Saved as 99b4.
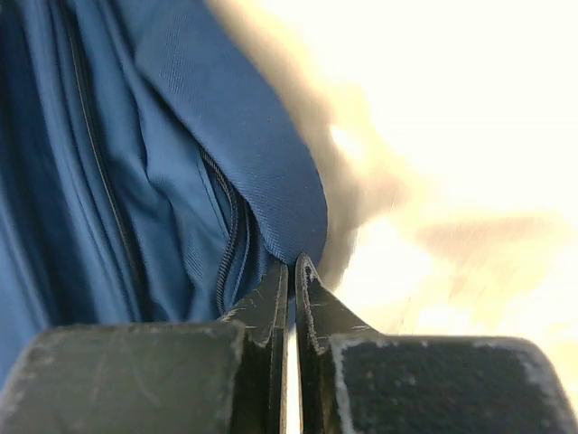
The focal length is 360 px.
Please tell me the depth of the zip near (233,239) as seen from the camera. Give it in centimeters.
15
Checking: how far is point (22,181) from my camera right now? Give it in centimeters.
16
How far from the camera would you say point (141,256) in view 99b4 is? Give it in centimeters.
17
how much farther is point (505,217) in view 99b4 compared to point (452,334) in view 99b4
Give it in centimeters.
13
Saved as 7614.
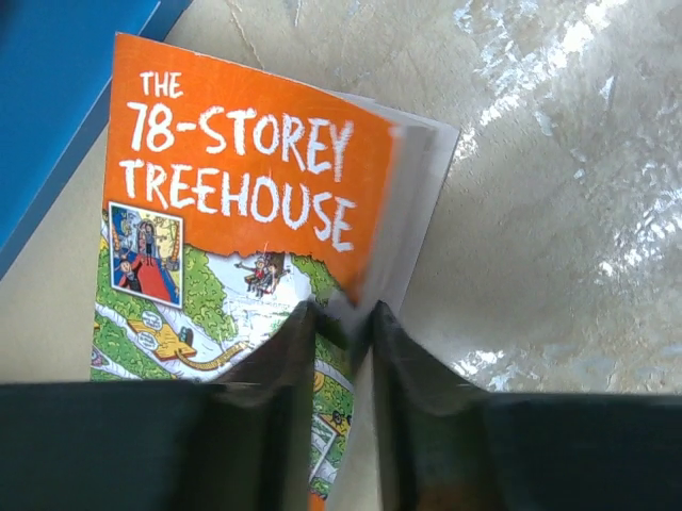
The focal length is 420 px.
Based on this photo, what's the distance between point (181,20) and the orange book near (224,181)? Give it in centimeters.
8
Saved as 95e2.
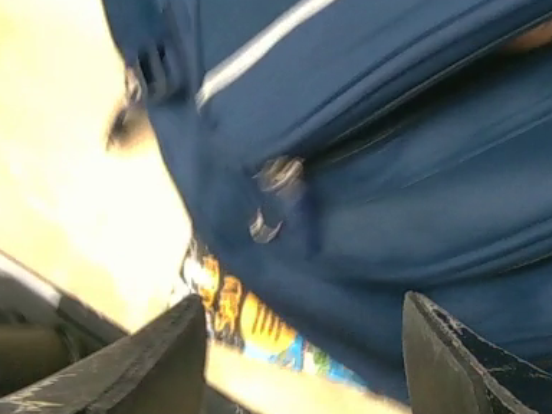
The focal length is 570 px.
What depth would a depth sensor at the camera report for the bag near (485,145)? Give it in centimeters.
16
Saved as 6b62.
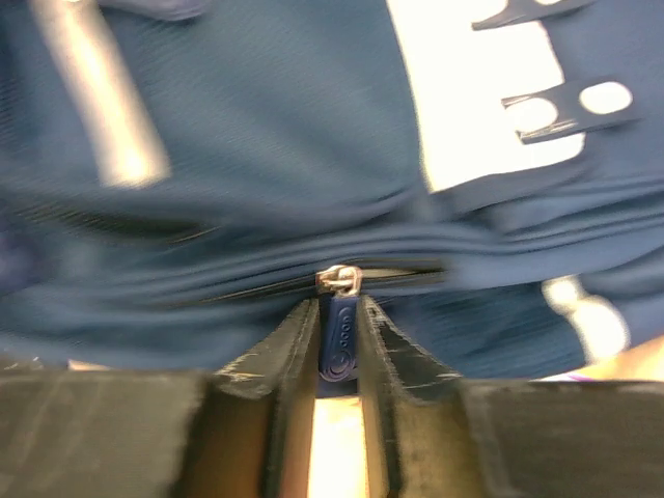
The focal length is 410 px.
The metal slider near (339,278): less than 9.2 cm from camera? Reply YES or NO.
NO.
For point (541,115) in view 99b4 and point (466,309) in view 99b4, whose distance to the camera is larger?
point (466,309) in view 99b4
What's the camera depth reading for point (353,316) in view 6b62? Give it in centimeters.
14
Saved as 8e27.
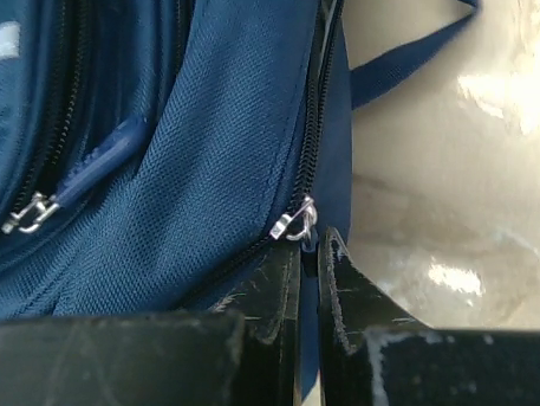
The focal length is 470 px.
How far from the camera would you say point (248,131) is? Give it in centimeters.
12
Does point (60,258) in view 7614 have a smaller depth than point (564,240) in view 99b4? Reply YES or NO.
NO.
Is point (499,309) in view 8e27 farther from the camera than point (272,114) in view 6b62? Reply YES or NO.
YES.
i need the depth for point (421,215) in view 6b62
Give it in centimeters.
15
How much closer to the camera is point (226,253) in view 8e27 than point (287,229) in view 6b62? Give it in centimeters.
2
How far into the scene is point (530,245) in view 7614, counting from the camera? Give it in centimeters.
14
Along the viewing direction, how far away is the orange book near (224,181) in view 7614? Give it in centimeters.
13
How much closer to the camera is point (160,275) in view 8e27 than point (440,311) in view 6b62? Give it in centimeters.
3
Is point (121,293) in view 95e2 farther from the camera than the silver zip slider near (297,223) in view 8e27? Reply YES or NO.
YES.
